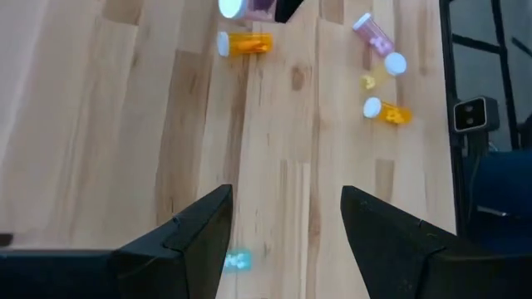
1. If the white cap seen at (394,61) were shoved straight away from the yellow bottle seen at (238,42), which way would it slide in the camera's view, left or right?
Right
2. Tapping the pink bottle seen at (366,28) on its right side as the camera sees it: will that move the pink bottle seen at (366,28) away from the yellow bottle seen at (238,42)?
No
